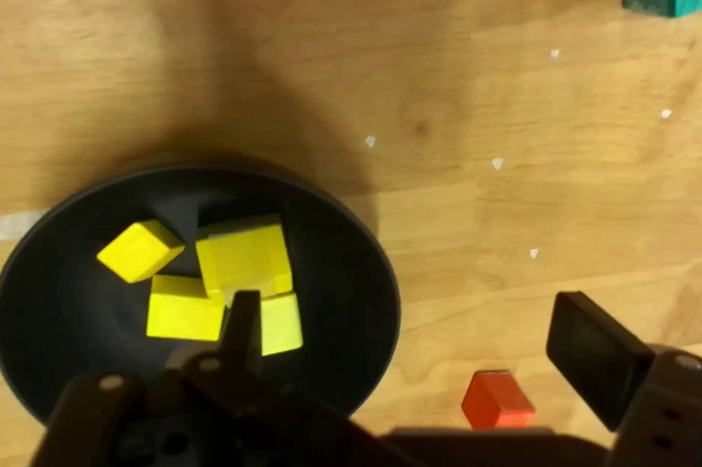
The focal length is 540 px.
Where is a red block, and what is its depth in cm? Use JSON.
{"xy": [496, 404], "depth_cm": 34.7}
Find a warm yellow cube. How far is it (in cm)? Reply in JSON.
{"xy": [145, 247], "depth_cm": 24.9}
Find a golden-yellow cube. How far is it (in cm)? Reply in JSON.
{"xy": [281, 331], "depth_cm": 27.2}
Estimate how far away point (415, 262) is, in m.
0.313
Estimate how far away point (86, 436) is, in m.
0.091
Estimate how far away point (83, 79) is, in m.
0.228
